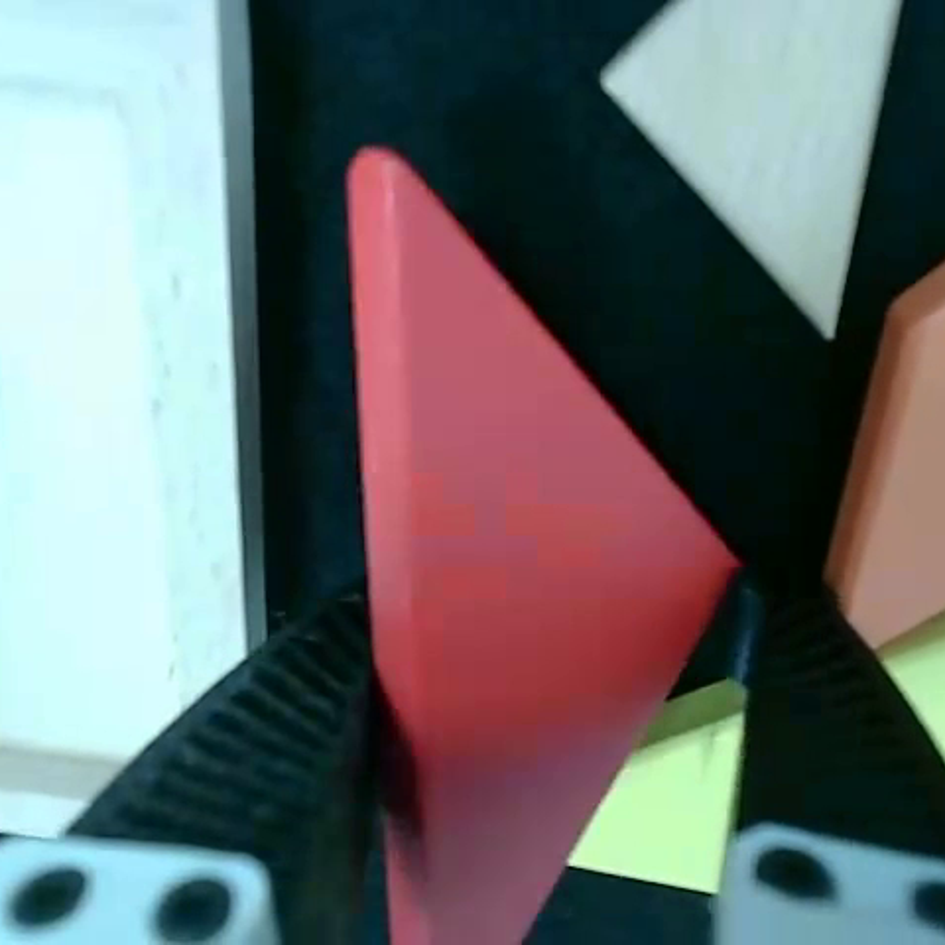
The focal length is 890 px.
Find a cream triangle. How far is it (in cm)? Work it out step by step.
Position in the image: (764, 117)
Edge pixels: (634, 123), (867, 170)
Apparent size = √((867 − 634)² + (170 − 123)²) = 238 px
True size ≈ 2.3 cm
Depth = focal length × true size / apparent size = 890 × 2.3 / 238 = 8.6 cm
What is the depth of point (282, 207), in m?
0.097
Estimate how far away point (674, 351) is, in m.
0.104
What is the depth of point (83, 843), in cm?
7.7
